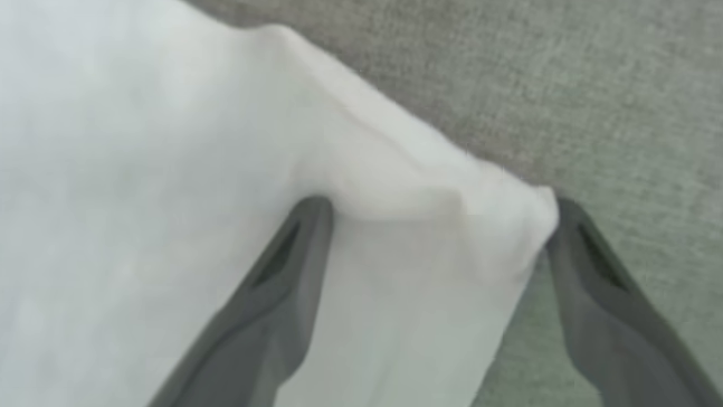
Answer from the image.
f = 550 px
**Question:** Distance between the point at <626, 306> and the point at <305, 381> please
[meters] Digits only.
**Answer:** 0.059

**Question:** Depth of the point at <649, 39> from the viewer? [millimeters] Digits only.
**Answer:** 89

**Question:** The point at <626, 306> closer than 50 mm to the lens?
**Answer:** No

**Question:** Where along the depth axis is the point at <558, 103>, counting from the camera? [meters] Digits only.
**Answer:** 0.091

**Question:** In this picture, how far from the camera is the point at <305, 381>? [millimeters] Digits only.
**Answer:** 105

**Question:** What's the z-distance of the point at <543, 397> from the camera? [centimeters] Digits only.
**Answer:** 11.0

